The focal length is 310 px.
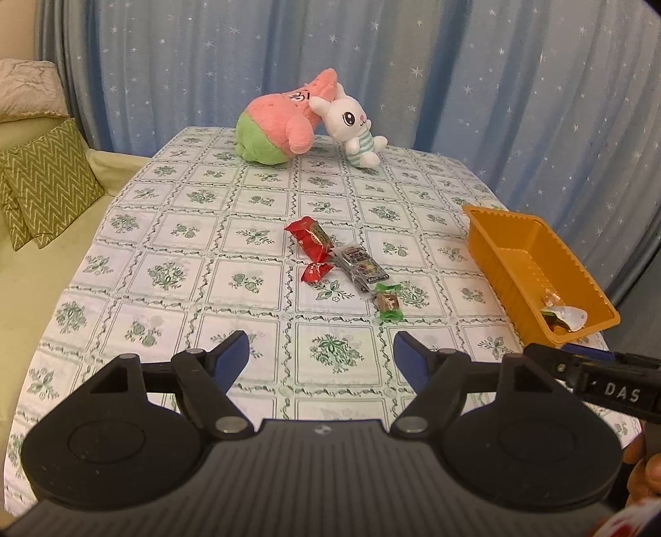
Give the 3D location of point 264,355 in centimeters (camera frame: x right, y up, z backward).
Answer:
(-5.5, -9.0, -28.3)

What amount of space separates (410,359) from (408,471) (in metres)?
0.07

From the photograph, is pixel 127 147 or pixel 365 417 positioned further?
pixel 127 147

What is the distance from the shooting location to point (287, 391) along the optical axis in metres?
0.26

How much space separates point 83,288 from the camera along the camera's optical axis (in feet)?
0.95

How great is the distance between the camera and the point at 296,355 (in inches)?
11.38

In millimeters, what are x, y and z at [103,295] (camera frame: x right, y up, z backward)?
(-253, -39, -291)

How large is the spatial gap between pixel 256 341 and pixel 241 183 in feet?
1.03

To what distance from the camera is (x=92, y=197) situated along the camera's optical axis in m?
0.93

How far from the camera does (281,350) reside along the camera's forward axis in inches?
11.44

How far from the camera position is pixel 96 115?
2.997 feet

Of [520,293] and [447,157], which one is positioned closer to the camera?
[520,293]

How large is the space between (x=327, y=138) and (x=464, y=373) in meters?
0.76

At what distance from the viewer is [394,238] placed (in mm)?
454

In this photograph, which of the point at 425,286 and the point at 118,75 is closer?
the point at 425,286

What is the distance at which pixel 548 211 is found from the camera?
0.82 metres

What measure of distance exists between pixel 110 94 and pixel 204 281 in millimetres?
1118

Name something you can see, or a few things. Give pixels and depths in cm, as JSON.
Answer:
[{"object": "loose snacks", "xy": [351, 269], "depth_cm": 36.8}]
